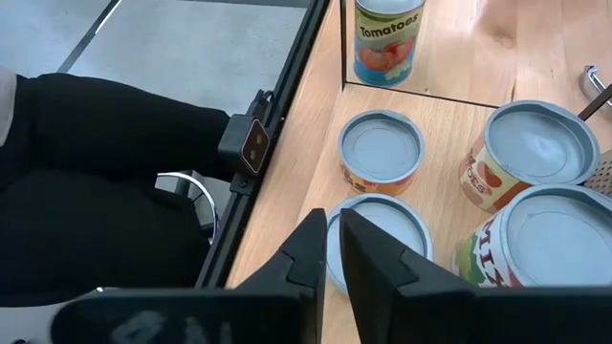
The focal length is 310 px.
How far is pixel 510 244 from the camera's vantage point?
0.149 m

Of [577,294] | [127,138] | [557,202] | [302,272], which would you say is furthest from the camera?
[127,138]

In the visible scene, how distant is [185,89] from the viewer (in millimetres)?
1475

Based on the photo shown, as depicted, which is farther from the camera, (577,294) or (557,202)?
(557,202)

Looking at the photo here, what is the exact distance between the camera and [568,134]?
0.650 ft

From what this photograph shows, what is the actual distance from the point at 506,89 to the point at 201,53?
1.543 m

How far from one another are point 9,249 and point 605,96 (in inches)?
28.75

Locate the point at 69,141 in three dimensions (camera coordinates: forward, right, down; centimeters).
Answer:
(53.5, -41.5, -5.1)

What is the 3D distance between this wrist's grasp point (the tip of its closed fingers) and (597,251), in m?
0.133

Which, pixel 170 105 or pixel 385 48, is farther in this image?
pixel 170 105

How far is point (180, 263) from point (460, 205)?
1.453ft

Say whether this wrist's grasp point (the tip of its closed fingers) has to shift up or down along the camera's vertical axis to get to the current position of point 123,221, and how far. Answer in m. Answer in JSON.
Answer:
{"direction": "down", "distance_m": 0.062}

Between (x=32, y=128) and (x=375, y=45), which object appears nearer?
(x=375, y=45)

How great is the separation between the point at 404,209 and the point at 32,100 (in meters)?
0.652

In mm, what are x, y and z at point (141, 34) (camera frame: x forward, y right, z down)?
(1711, -923, -764)

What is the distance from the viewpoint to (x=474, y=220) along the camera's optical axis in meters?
0.233

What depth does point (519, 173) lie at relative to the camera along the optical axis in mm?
186

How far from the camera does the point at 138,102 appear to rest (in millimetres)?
581

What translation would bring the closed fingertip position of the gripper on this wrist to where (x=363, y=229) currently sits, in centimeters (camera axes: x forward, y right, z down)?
(-2.5, 0.5, -0.3)

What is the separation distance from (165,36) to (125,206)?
4.867ft

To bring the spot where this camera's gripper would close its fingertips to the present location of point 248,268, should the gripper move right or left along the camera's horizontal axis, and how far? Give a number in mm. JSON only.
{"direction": "left", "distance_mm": 64}

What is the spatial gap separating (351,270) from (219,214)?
107.9cm

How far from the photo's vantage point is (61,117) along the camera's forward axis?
0.533m

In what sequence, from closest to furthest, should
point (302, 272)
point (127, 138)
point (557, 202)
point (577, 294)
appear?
point (577, 294), point (302, 272), point (557, 202), point (127, 138)

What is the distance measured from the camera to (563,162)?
0.191 m

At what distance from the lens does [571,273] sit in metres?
0.142

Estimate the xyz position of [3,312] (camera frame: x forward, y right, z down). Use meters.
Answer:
(1.109, -1.094, 0.514)
